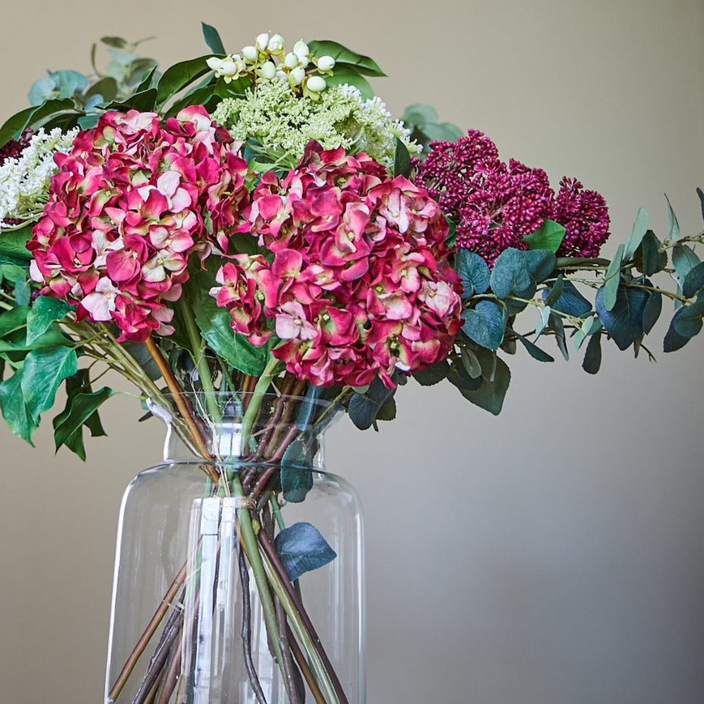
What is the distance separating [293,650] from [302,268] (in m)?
0.29

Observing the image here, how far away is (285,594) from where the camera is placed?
671mm

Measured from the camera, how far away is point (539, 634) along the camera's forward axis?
4.37 feet

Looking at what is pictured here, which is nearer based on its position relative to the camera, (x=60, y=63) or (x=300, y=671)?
(x=300, y=671)

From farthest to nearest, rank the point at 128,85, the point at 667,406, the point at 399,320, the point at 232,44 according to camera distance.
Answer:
1. the point at 232,44
2. the point at 667,406
3. the point at 128,85
4. the point at 399,320

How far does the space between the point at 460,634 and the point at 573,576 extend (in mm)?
196

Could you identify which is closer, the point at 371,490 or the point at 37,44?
the point at 371,490

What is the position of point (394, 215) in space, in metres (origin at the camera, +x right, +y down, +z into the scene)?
(0.03, -0.09, 0.60)

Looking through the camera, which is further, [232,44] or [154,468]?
[232,44]

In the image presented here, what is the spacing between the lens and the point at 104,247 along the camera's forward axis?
607 millimetres

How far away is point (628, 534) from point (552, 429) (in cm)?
20

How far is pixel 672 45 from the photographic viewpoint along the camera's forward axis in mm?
1559

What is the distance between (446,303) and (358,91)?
0.25m

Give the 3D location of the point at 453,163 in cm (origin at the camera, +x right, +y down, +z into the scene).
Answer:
(8, -14, 68)

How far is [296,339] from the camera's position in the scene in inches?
23.2

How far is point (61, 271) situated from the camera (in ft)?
2.05

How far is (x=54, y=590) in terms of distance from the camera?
1.40 meters

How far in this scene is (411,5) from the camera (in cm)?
165

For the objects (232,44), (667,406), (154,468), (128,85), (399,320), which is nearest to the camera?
(399,320)

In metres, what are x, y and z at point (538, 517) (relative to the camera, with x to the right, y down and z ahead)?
(0.29, 0.26, 1.39)

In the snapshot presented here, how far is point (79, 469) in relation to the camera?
1.46 m

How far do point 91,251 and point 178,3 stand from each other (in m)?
1.25

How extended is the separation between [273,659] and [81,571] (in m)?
0.85
